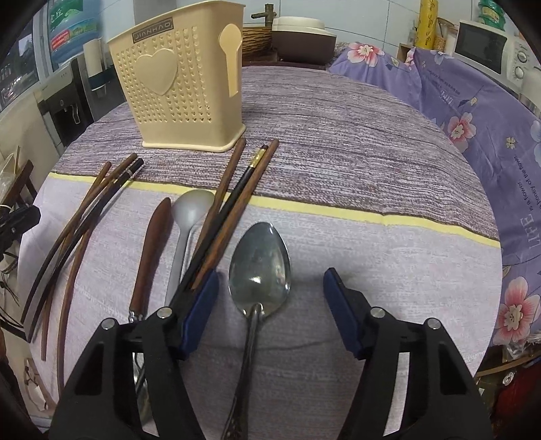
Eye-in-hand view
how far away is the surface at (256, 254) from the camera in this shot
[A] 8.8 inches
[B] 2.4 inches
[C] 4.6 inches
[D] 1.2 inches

C

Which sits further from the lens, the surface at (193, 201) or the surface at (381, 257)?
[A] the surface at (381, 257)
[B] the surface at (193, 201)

B

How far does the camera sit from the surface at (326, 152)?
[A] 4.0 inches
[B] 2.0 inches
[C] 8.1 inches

C

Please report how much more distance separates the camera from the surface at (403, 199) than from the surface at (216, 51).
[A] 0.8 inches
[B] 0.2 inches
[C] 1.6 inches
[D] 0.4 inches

C

